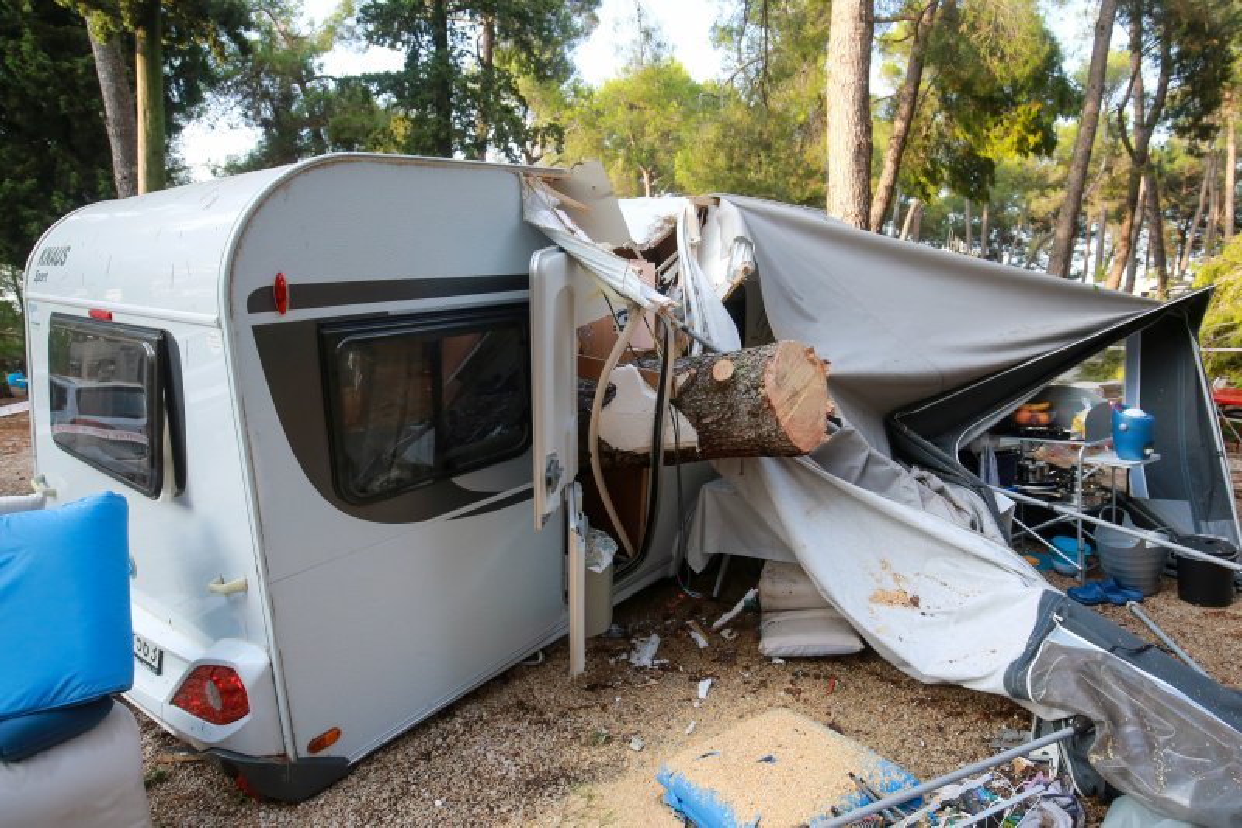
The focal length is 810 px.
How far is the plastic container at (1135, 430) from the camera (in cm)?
514.8
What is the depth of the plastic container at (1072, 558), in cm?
545.3
